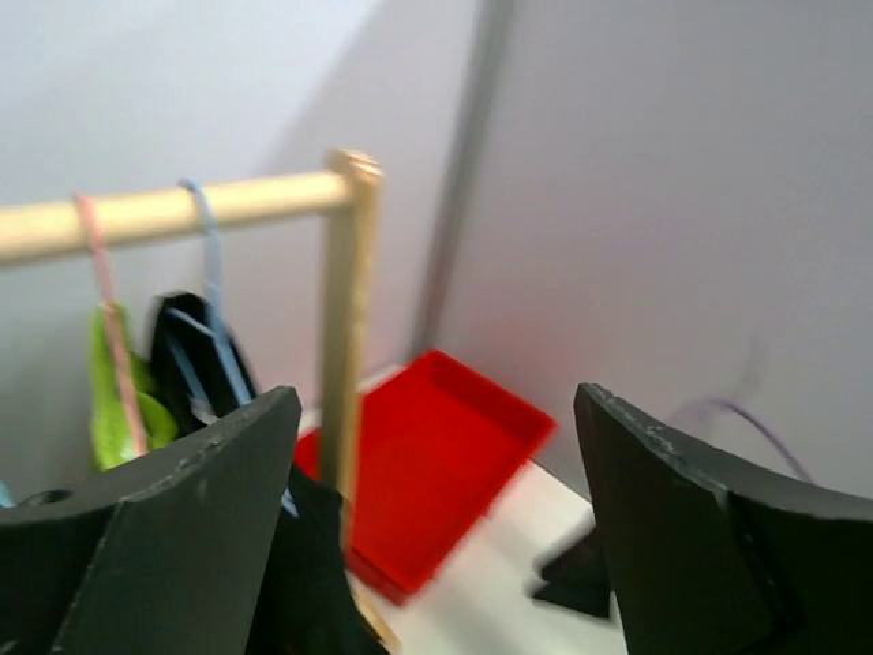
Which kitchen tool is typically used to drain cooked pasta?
A colander
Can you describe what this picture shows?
Between two dark gripper fingers, a wooden rack holds pink and blue hangers with green and black items, beside a red open container on a white surface with pale walls behind.
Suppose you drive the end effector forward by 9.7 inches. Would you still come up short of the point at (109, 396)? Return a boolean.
false
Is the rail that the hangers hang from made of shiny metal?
No, it looks like it is made of light-coloured wood.
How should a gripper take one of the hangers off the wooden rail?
Grip it near the hook and lift it up clear of the rail before pulling it away.
